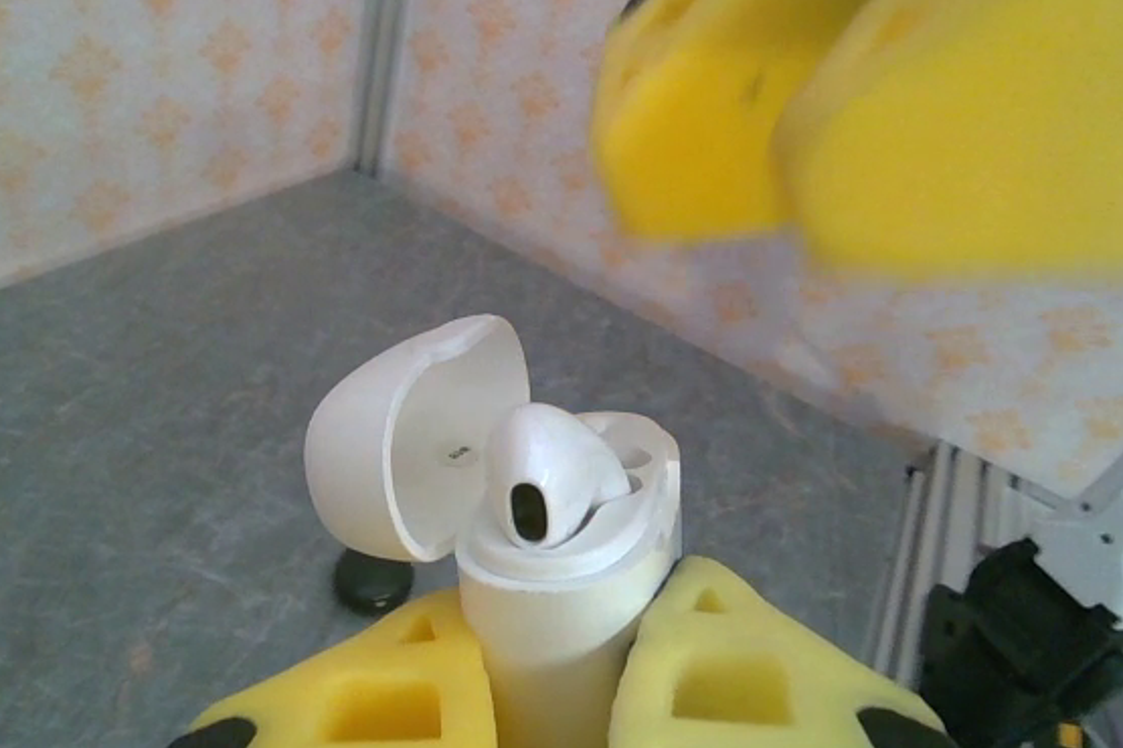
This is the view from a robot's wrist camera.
How do I get the white earbud @ (549, 465) to the location of the lid @ (397, 435)? Answer in camera directions: left/right, up/down, forward/back. [m] left 0.015, then up 0.002, then forward 0.005
Is the white earbud @ (549, 465) too wide to fit between gripper fingers that open to 0.025 m? No.
